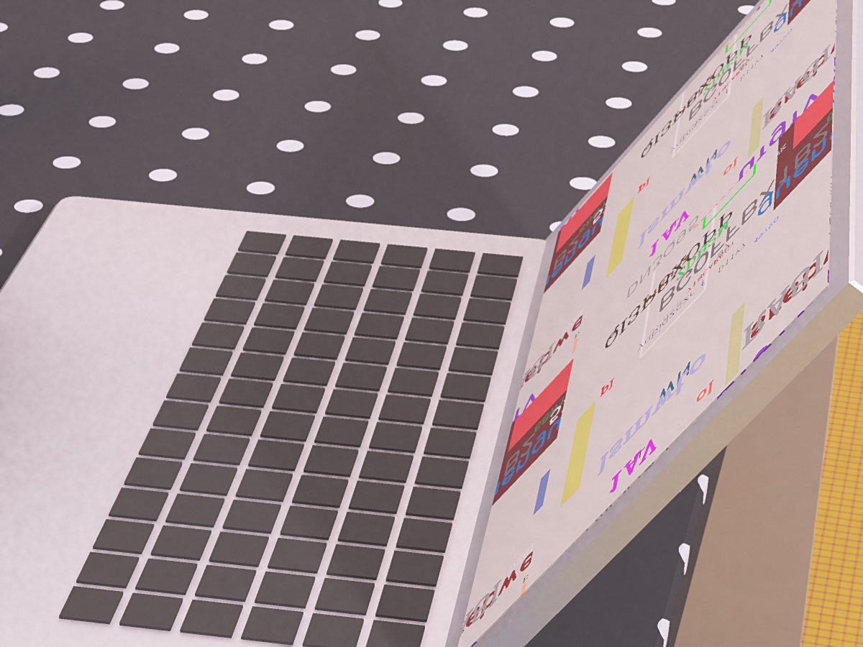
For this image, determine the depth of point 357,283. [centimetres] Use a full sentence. The estimated depth of point 357,283 from the camera is 94.1 centimeters.
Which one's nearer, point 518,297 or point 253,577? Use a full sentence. Of point 518,297 and point 253,577, the one in front from the camera's view is point 253,577.
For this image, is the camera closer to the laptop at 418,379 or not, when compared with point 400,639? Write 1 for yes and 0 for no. 0
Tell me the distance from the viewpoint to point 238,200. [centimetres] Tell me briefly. The photo places point 238,200 at a depth of 102.9 centimeters.
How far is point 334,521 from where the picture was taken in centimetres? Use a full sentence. Seen from the camera, point 334,521 lies at a depth of 80.0 centimeters.
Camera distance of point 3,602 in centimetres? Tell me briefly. Point 3,602 has a depth from the camera of 75.8 centimeters.
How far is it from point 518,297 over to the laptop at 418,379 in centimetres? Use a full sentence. The Euclidean distance from point 518,297 to the laptop at 418,379 measures 7.5 centimeters.
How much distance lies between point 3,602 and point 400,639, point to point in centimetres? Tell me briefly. The distance of point 3,602 from point 400,639 is about 12.4 centimeters.
